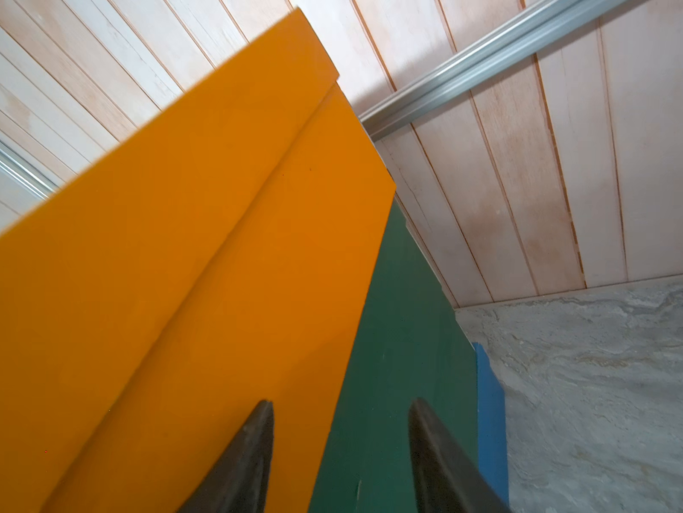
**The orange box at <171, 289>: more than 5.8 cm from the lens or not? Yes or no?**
Yes

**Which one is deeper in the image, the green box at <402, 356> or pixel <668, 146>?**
pixel <668, 146>

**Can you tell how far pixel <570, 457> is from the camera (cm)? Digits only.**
33.9

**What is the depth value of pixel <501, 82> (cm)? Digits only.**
31.9

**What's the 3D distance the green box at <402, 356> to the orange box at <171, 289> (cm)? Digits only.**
16.6

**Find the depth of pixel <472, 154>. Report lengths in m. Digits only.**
0.386

